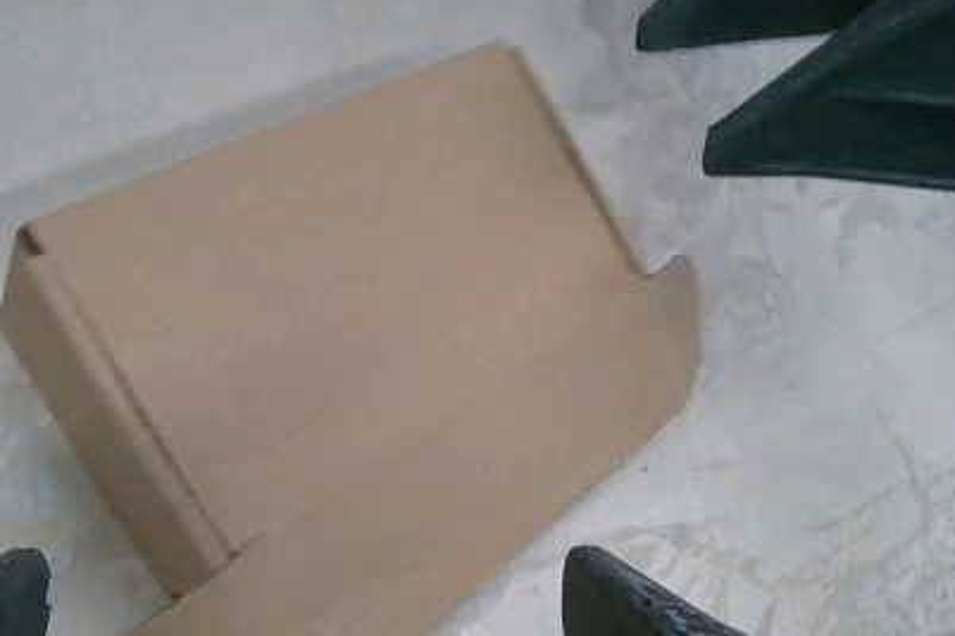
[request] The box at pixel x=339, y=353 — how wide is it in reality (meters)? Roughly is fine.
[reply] 0.14
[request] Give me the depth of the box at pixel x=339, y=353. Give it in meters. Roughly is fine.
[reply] 0.24
